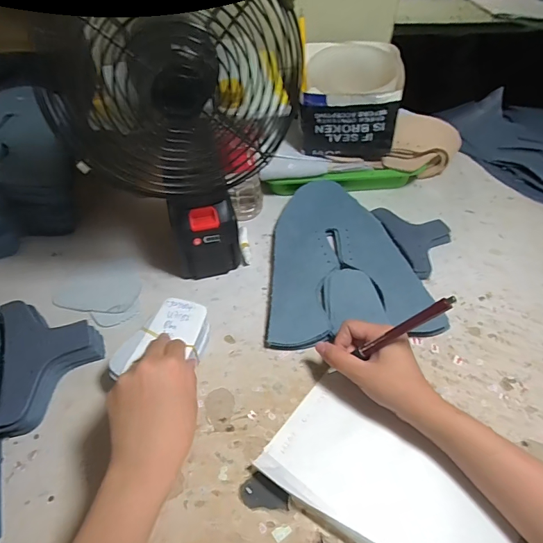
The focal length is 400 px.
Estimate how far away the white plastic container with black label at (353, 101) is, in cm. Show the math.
Edges: (364, 41), (365, 161)
Real size ≈ 17.3 cm
Size in the image = √((365 − 364)² + (161 − 41)²) = 120 px
Depth = focal length × real size ÷ size in the image = 400 × 17.3 ÷ 120 = 57.7 cm
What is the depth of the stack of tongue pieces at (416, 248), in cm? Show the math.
Edges: (377, 208), (428, 279)
Real size ≈ 11.6 cm
Size in the image = √((428 − 377)² + (279 − 208)²) = 87 px
Depth = focal length × real size ÷ size in the image = 400 × 11.6 ÷ 87 = 53.3 cm
